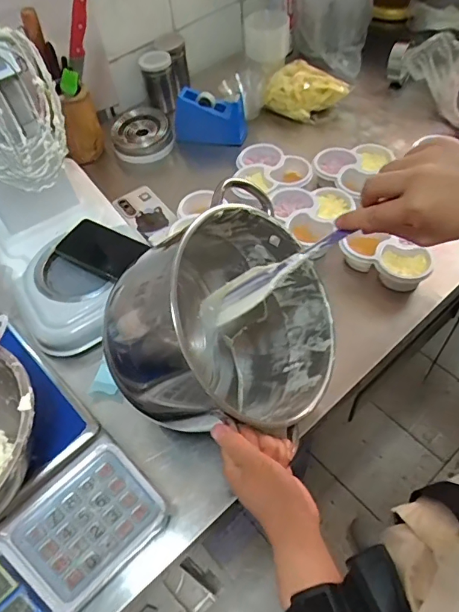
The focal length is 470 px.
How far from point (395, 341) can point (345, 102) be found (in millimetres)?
561

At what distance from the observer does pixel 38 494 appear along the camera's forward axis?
0.473 metres

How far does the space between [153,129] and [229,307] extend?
0.578m

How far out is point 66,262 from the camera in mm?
731

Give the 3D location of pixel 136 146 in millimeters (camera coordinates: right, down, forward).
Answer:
(-183, -314, 919)

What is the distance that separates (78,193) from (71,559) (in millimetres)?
550

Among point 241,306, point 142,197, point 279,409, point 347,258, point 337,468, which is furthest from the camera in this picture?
point 337,468

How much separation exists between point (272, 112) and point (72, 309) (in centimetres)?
59.1

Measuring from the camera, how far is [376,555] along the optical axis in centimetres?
37.1

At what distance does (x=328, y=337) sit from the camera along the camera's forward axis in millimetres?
547

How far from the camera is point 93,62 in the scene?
37.13 inches

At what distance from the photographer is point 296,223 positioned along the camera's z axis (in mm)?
752

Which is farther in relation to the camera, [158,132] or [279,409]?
[158,132]

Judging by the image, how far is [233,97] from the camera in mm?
913

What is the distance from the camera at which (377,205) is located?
392mm

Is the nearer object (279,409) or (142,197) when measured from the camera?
(279,409)

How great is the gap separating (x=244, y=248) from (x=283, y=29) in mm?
614

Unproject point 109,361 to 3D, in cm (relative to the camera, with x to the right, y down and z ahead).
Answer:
(-13.5, 6.2, 52.3)

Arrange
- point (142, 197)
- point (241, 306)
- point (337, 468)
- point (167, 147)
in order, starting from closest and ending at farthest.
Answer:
1. point (241, 306)
2. point (142, 197)
3. point (167, 147)
4. point (337, 468)

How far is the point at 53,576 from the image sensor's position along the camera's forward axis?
461 mm

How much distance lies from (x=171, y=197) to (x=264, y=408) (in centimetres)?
58.5

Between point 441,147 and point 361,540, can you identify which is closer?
point 441,147

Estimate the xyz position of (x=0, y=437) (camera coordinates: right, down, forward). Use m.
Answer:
(-0.231, 0.133, 0.471)
